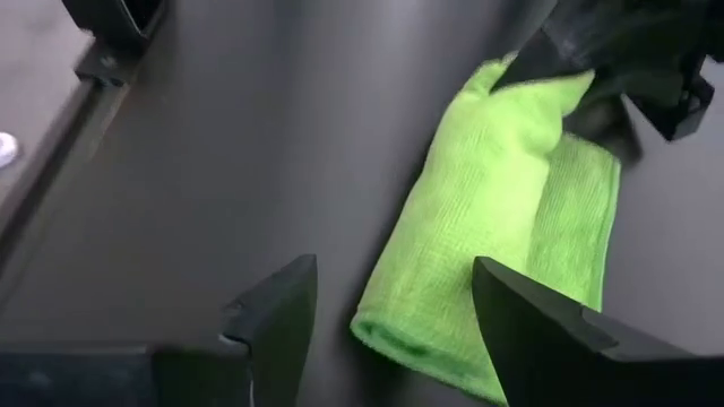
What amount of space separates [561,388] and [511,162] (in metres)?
0.094

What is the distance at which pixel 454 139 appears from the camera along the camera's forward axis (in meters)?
0.147

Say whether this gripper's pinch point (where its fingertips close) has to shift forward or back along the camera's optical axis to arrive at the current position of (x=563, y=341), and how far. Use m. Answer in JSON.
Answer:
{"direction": "back", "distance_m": 0.044}

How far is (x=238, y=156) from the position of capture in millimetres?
173

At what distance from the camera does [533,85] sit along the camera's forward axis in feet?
0.505

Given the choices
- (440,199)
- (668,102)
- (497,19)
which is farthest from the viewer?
(497,19)

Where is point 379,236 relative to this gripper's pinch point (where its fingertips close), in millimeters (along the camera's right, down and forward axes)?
(-3, -4, 59)

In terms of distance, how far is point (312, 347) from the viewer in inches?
5.59

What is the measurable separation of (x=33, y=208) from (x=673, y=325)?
29.1cm

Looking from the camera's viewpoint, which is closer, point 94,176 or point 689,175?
point 94,176

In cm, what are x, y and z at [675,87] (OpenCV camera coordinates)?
(14.8, -5.5, 17.1)

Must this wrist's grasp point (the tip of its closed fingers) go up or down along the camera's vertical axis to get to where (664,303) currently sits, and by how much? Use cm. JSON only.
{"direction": "down", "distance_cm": 3.1}

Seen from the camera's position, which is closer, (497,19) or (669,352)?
(669,352)

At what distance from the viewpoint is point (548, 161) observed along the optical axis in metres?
0.154

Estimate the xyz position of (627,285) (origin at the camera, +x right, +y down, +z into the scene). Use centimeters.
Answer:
(13.3, 4.0, 18.2)

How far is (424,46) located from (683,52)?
129 millimetres

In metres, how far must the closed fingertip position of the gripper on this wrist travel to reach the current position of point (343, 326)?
0.052

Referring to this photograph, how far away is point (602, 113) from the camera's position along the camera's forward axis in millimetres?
226

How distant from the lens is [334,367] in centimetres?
14.0

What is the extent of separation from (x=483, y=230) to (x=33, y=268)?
0.167m

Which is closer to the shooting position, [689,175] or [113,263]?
[113,263]

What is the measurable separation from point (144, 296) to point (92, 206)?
46 mm

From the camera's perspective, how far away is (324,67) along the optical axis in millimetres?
207

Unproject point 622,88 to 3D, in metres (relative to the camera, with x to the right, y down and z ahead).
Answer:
(0.123, -0.055, 0.171)

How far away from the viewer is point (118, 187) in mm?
156

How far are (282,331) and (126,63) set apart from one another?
0.589 feet

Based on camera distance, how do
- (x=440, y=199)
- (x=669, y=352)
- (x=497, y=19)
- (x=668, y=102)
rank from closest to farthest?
1. (x=669, y=352)
2. (x=440, y=199)
3. (x=668, y=102)
4. (x=497, y=19)
